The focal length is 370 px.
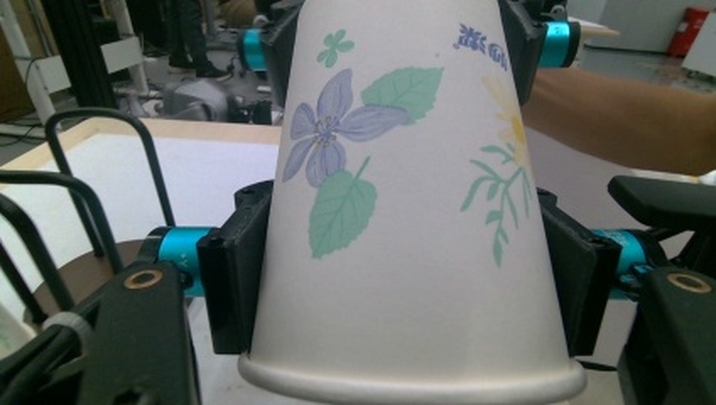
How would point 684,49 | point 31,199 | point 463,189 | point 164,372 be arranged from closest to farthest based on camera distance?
point 164,372 < point 463,189 < point 31,199 < point 684,49

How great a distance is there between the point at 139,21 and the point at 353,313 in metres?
3.593

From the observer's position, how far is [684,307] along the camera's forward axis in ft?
0.198

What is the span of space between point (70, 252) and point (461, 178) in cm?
36.1

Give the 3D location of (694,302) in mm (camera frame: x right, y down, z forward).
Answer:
(57, 17, 61)

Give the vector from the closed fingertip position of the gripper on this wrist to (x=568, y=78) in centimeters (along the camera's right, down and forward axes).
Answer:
(16.6, -11.1, 19.1)

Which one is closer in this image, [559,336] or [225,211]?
[559,336]

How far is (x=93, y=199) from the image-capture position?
186 mm

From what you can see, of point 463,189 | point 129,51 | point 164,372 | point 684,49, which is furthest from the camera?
point 684,49

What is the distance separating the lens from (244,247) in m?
0.074

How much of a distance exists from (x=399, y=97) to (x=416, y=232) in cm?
2.8

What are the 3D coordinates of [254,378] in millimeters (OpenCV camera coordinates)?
(-19, 31, 65)

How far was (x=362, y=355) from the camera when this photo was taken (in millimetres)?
59

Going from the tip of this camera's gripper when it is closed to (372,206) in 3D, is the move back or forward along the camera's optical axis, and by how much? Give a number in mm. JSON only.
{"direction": "back", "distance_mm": 46}

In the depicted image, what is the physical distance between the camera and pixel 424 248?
0.212 ft

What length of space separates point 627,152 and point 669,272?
1.087 feet

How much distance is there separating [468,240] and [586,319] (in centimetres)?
3.0

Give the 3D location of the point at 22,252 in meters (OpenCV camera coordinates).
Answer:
(-0.282, 0.042, 0.306)

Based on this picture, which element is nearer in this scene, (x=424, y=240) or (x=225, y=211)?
(x=424, y=240)

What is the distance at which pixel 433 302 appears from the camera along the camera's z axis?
0.061 metres

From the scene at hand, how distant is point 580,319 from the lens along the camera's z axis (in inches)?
2.78

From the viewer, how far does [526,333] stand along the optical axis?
6.2 centimetres

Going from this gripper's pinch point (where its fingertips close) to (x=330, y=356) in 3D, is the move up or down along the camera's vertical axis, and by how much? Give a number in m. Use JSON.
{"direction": "down", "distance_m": 0.018}

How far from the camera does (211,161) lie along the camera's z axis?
1.535 ft

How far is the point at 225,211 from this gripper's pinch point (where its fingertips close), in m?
0.301

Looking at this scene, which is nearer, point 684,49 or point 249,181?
point 249,181

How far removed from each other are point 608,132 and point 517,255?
1.062ft
